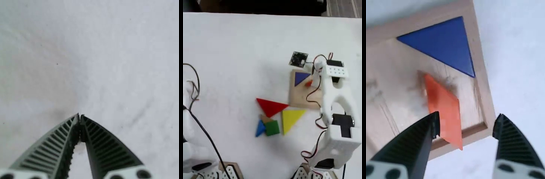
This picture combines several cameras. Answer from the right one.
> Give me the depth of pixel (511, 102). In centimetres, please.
18.2
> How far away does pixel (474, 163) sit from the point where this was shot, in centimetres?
20.2
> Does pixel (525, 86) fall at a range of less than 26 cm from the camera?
yes
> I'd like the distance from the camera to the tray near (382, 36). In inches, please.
4.5
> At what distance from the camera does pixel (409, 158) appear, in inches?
3.2
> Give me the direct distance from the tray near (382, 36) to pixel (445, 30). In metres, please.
0.044
